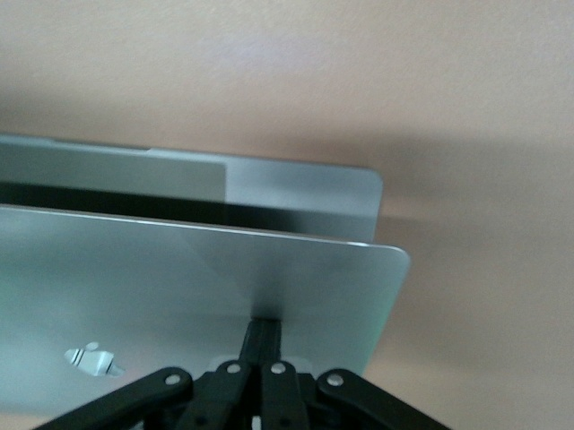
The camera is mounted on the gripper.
the depth at point 291,141?
A: 18.7 cm B: 71.9 cm C: 36.7 cm D: 141.0 cm
A

point 542,381 or point 398,195 nearer to camera
A: point 398,195 B: point 542,381
A

Between point 542,381 and point 398,195, how far is it?
A: 8.9 cm B: 17.7 cm
B

what is distance of point 528,208 to the camera
A: 19.6 cm B: 35.8 cm
A

Who is nearer to the camera, point 30,225 or point 191,112?
A: point 30,225 B: point 191,112
A

Depth of point 55,166 from the viewer?
A: 18.9 cm B: 29.5 cm C: 46.1 cm
A

